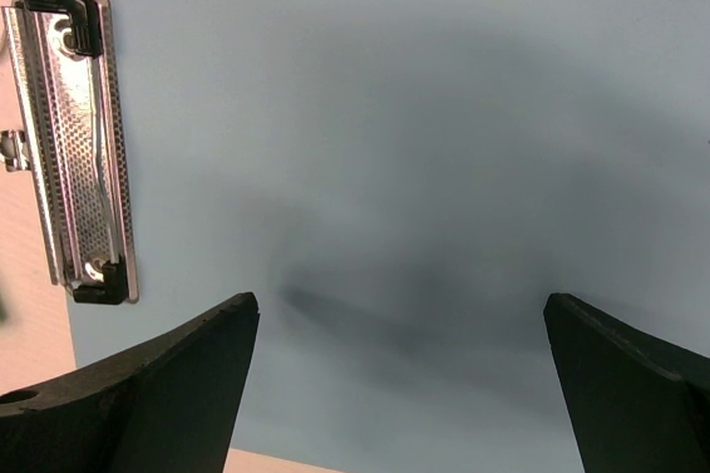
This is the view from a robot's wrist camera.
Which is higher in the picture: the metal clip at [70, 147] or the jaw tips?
the metal clip at [70, 147]

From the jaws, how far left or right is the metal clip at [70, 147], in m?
left by 0.102 m

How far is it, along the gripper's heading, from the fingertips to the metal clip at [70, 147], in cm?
approximately 3.9 cm

